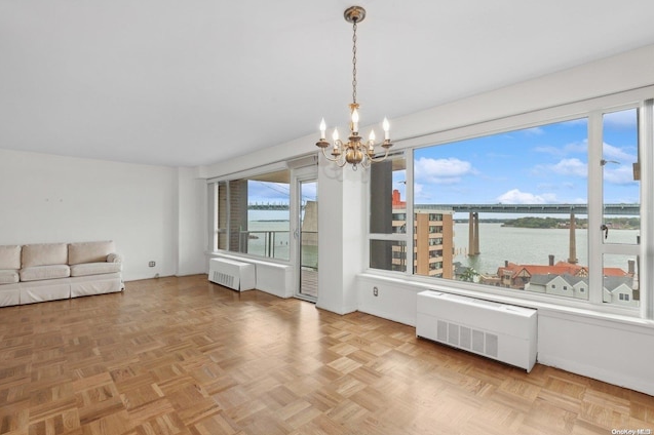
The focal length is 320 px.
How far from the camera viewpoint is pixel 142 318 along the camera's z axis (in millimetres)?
4196

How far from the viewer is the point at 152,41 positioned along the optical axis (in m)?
2.20

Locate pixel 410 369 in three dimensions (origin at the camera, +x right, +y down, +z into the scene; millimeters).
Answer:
(709, 1299, 2759)

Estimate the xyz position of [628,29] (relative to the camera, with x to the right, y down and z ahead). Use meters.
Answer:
(1.95, -1.21, 2.09)

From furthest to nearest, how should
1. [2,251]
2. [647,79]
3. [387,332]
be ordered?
[2,251]
[387,332]
[647,79]

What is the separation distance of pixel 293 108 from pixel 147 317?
3.27 meters

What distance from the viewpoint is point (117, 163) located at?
21.7ft

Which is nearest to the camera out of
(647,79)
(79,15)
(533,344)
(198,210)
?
(79,15)

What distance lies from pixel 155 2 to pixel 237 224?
5.47 meters

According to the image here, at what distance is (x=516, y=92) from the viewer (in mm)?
2956

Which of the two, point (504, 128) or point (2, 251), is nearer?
point (504, 128)

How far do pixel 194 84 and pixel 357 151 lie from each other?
1771 millimetres

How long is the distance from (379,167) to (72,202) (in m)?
5.79

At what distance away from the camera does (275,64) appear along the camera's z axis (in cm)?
255

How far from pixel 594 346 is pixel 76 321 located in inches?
217

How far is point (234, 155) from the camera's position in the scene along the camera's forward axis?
6.22m

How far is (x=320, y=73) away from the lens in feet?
8.90

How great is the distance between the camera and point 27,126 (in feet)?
13.8

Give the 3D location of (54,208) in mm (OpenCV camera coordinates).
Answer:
(-4999, -161, 5942)

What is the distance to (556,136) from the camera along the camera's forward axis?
296 cm

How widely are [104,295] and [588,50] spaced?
700cm

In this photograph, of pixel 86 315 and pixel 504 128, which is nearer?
pixel 504 128

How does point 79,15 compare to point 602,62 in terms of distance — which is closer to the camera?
point 79,15
